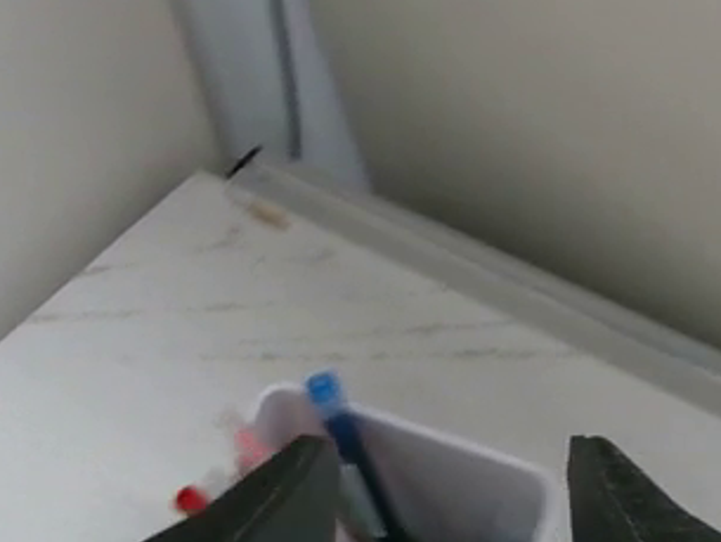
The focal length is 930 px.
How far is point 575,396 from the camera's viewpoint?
1.420 ft

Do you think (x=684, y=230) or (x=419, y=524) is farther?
(x=684, y=230)

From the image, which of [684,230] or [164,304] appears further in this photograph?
[164,304]

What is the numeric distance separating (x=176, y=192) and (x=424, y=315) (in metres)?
0.167

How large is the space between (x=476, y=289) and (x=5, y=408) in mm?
237

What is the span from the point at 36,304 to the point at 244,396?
0.136 meters

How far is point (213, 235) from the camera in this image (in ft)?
1.711

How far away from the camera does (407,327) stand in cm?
46.9

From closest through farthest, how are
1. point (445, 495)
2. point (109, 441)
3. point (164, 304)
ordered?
point (445, 495), point (109, 441), point (164, 304)

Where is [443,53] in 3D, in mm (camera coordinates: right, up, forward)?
(45, 116, 505)

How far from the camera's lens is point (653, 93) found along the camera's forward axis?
16.21 inches

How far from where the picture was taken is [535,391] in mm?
437

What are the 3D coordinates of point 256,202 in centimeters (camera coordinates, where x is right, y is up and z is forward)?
(-5.7, 3.7, 53.7)

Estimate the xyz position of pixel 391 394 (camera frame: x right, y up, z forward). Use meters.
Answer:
(0.015, -0.059, 0.443)

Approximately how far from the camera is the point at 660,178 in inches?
17.40

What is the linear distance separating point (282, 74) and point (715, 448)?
353 millimetres

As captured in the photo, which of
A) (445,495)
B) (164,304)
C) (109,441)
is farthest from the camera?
(164,304)

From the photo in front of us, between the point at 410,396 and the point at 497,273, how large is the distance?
101 mm

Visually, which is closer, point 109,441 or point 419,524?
point 419,524

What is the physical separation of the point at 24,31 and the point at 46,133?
5.0 cm

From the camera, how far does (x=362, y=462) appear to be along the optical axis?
10.98 inches

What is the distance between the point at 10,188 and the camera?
47.9 centimetres

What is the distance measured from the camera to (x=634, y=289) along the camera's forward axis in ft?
1.670
